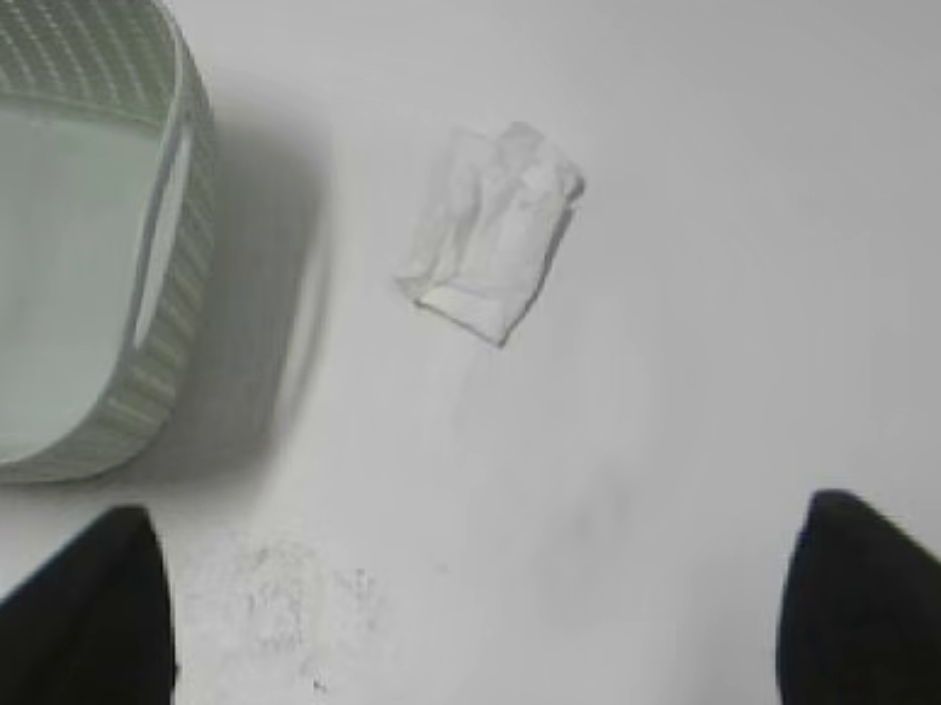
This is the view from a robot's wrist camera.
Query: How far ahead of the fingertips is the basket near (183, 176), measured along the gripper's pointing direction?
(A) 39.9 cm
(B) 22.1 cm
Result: B
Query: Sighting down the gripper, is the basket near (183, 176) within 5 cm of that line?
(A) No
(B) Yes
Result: A
